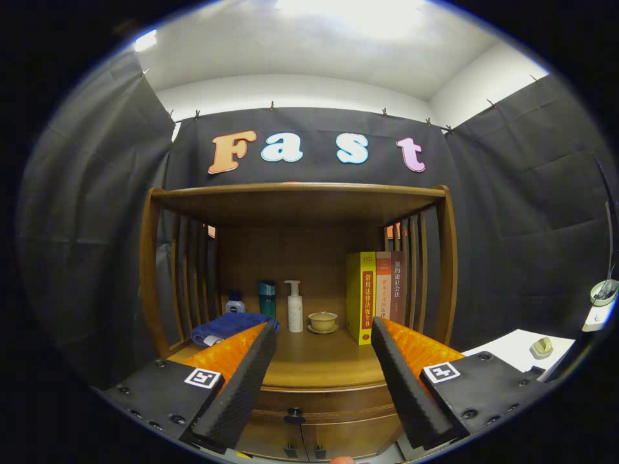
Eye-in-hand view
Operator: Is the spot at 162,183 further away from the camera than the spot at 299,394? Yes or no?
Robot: Yes.
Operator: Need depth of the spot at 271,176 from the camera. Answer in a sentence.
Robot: The spot at 271,176 appears at a camera distance of 106.2 centimeters.
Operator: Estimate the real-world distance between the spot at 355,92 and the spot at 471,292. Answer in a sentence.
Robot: The segment joining the spot at 355,92 and the spot at 471,292 has a length of 198.1 centimeters.
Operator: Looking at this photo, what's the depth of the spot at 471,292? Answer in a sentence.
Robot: The spot at 471,292 sits 97.4 centimeters from the camera.
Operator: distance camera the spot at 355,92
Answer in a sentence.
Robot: In camera coordinates, the spot at 355,92 has a depth of 141.7 centimeters.
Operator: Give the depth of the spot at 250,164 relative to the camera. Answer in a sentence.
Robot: The range from the camera to the spot at 250,164 is 106.7 centimeters.
